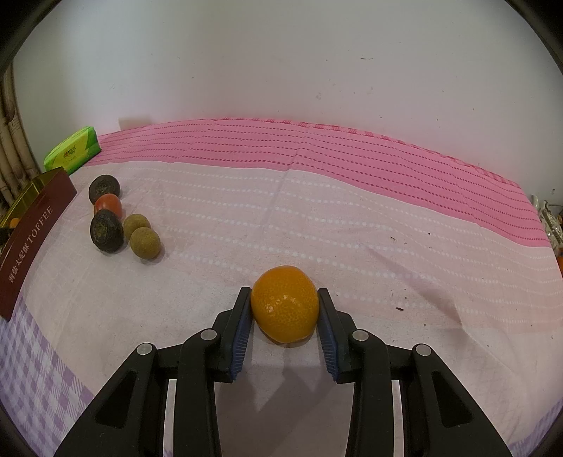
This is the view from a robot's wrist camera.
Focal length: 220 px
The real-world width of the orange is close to 3.4 cm.
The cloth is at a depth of 16.5 cm.
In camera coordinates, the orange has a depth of 9.9 cm.
